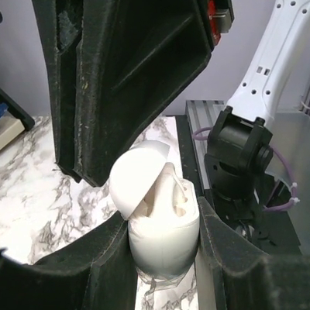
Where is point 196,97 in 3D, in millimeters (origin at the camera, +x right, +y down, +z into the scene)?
(101, -137, 732)

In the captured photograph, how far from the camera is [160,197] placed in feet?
0.324

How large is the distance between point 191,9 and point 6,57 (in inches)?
25.50

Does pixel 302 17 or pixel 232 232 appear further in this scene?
pixel 302 17

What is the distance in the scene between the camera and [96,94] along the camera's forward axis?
108mm

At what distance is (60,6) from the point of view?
0.368 ft

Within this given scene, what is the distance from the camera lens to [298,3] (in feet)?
1.215

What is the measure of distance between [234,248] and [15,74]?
2.342ft

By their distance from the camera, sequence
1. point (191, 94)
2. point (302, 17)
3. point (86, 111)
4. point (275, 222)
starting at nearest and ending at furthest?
point (86, 111)
point (302, 17)
point (275, 222)
point (191, 94)

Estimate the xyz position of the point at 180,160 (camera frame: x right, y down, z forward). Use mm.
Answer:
(50, 11, 576)

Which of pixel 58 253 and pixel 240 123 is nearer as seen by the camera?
pixel 58 253

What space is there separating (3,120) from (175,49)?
552mm

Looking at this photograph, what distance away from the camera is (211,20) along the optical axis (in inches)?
5.36

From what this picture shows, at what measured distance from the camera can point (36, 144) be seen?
610 mm

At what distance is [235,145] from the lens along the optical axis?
39.5cm

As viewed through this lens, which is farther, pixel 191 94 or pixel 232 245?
pixel 191 94

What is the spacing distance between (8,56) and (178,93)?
2.090ft

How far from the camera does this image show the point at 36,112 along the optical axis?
742 millimetres

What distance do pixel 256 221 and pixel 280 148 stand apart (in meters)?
0.219

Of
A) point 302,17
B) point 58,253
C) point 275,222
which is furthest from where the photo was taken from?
point 275,222

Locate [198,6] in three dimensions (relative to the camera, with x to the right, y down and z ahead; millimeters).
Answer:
(18, -61, 126)

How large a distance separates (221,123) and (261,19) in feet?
1.123

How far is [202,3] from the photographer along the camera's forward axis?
0.126 m
